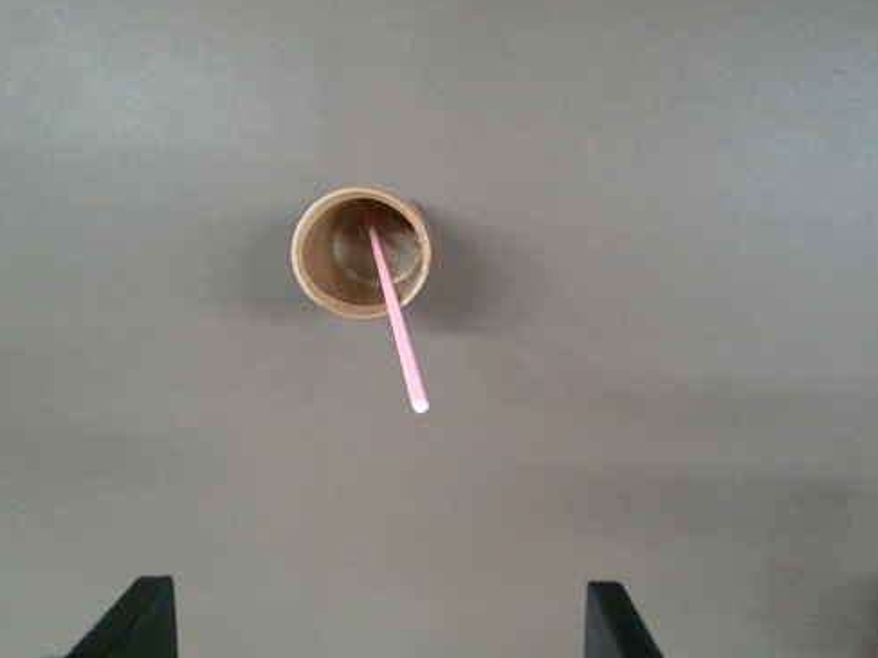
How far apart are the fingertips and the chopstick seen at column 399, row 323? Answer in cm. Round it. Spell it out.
Twenty-five centimetres

